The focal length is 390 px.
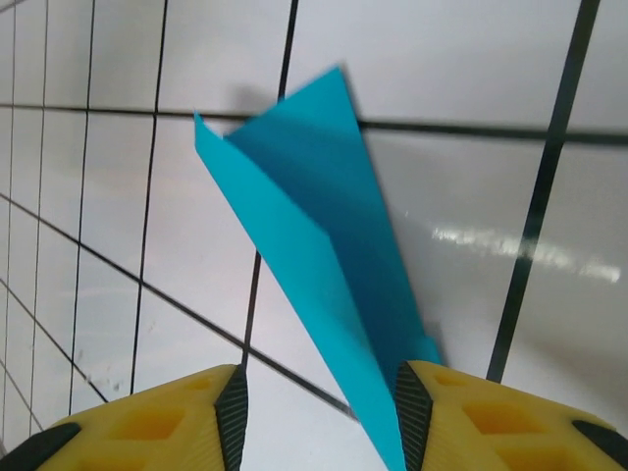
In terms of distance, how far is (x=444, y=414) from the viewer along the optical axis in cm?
6.6

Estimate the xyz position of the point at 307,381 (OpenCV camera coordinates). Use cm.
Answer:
(-0.2, 5.6, 15.2)

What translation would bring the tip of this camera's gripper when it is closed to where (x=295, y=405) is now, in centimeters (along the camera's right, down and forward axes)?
(-0.9, 3.3, 6.3)

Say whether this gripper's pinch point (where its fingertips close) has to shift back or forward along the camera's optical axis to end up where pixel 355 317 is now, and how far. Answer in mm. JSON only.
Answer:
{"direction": "forward", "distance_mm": 38}

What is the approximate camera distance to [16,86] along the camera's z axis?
39.5 centimetres

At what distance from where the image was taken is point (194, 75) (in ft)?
0.635

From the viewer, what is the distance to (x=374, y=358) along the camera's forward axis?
12.8 cm

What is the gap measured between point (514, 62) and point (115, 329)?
0.884 ft

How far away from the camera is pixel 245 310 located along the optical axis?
17.4 cm

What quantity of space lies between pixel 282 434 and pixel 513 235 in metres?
0.122

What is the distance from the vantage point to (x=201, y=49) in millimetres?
189

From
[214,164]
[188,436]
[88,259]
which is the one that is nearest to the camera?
[188,436]

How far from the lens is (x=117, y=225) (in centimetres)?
25.4

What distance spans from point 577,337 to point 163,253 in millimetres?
194

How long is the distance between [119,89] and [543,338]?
266 mm

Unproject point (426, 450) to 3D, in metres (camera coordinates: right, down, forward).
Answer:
(0.021, 0.040, 0.073)

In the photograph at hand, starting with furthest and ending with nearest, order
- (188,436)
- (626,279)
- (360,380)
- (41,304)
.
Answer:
(41,304) → (360,380) → (626,279) → (188,436)

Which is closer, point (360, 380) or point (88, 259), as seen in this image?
point (360, 380)

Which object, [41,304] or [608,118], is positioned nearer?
[608,118]

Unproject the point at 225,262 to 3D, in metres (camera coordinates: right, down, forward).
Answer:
(-0.042, 0.011, 0.182)

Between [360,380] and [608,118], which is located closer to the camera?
[608,118]

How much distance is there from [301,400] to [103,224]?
0.196 m

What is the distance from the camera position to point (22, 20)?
0.374 meters

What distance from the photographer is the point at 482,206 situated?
0.355ft

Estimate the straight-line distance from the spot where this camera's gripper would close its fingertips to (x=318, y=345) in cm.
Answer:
5.3

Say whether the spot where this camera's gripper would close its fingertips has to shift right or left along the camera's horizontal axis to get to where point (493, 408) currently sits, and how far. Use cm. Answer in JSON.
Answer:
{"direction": "right", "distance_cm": 3.1}
